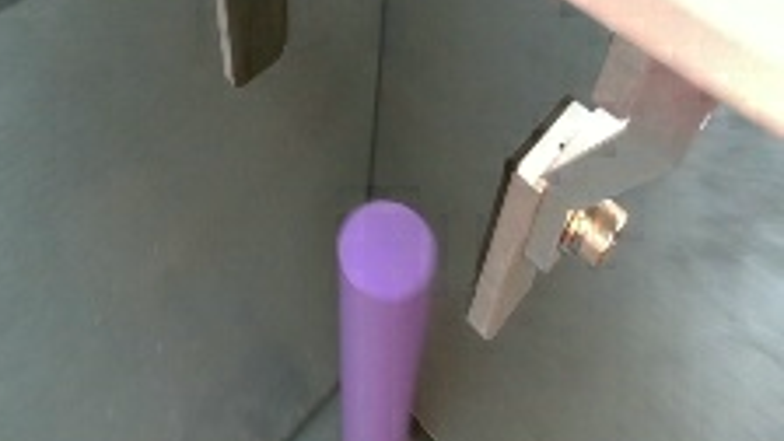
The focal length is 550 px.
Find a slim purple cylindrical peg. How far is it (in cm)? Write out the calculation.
Location: (386, 257)
Edges: (341, 357), (418, 357)
Apparent span = 418 − 341 = 77 px
Actual span ≈ 2.8 cm
Distance = focal length × actual span / apparent span = 550 × 2.8 / 77 = 20.0 cm
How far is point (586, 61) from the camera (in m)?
0.267
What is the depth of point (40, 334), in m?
0.244
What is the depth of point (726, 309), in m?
0.234
